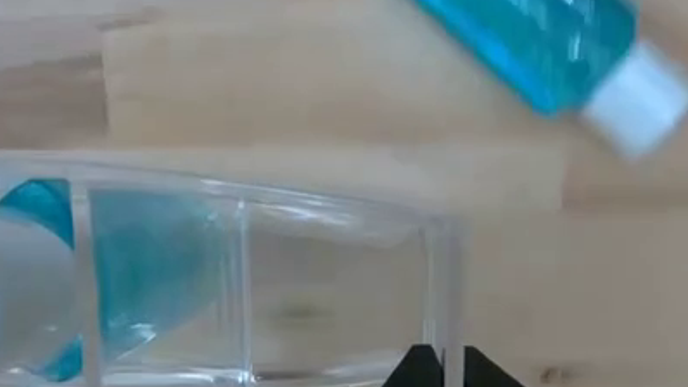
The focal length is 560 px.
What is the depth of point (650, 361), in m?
0.171
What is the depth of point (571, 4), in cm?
13.8
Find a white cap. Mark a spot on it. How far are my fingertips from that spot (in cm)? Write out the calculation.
Where the fingertips would meet: at (445, 368), depth: about 10.9 cm
White cap: at (642, 99), depth: about 13.8 cm
Ahead = object depth - fingertip depth = 13.8 - 10.9 = 2.9 cm
Right of the fingertips: about 5.2 cm
Down from the fingertips: about -6.1 cm
Total distance = sqrt(ahead^2 + right^2 + down^2) = sqrt(2.9^2 + 5.2^2 + (-6.1)^2) = 8.5 cm
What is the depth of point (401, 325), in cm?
18.5
